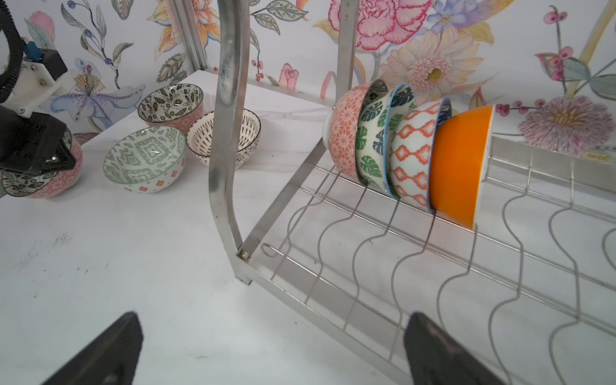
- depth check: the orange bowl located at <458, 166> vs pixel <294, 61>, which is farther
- Comparing the orange bowl located at <458, 166> with pixel <294, 61>, the object at greater depth is pixel <294, 61>.
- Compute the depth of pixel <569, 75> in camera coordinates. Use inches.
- Pixel <569, 75> has a depth from the camera of 15.4 inches.
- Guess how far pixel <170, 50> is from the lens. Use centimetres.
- From the viewpoint of this photo, pixel <170, 50> is 61.2 centimetres away.
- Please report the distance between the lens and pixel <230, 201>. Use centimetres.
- From the viewpoint of this photo, pixel <230, 201> is 21.5 centimetres away.
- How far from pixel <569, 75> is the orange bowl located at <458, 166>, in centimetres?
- The actual distance between the orange bowl located at <458, 166> and pixel <569, 75> is close to 26.7 centimetres.
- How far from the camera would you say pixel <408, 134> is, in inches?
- Pixel <408, 134> appears at a camera distance of 11.0 inches.
